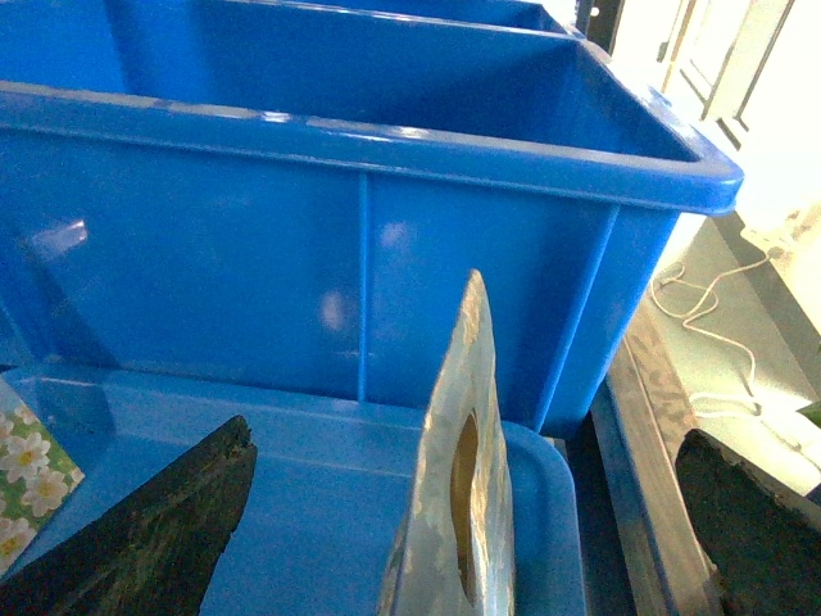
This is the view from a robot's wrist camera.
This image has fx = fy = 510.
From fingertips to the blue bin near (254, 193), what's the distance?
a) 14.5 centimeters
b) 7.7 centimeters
a
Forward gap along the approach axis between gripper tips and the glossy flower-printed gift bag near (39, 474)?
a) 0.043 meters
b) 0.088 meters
b
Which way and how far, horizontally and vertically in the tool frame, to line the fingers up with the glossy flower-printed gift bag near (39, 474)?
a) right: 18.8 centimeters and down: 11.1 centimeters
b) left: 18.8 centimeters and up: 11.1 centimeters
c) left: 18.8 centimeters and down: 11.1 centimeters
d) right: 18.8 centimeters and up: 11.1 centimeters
c
